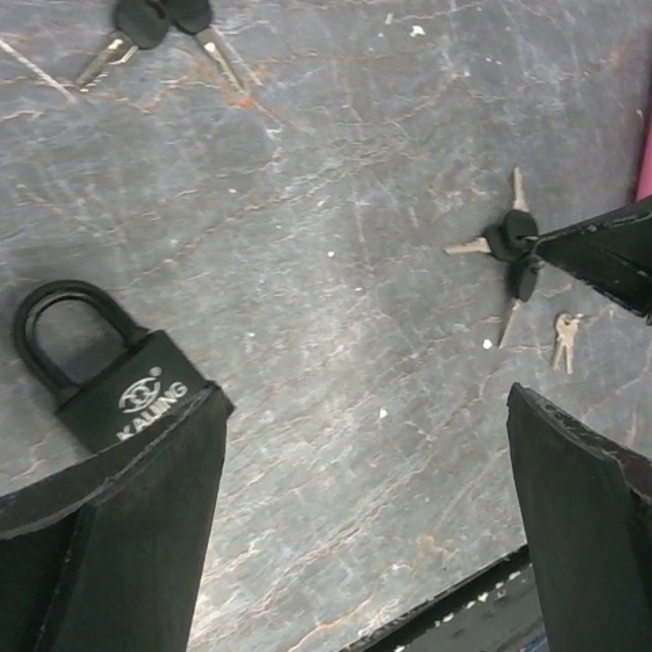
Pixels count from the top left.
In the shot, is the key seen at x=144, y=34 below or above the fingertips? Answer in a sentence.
In the shot, the key seen at x=144, y=34 is above the fingertips.
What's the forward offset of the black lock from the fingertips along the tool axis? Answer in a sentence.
In the pointing direction, the distance still to close between the jaws and the black lock is 4.1 cm.
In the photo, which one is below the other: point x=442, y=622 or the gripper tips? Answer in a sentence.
Point x=442, y=622 appears below the gripper tips in the photo.
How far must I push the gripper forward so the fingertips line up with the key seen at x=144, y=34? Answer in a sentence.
Along the gripper's pointing direction, the key seen at x=144, y=34 lies ahead of the fingertips by 18.1 cm.
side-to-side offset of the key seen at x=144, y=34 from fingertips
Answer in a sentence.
The lateral move that lines the hand up with the key seen at x=144, y=34 is 9.8 cm to the left.
